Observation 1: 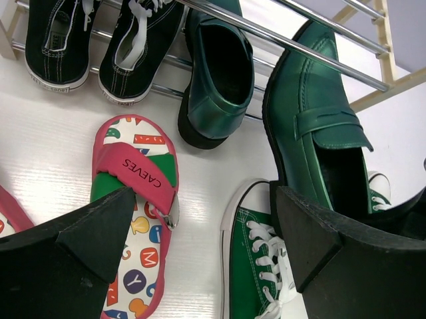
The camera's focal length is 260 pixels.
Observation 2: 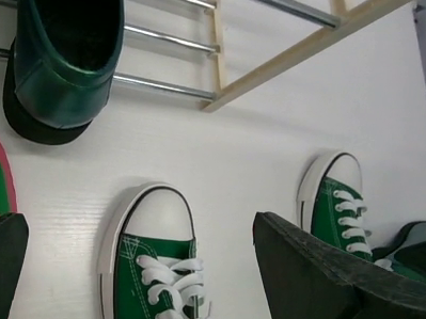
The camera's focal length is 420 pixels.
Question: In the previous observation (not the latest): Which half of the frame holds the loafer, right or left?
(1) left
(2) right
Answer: (2)

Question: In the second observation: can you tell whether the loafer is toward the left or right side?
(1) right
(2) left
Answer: (2)

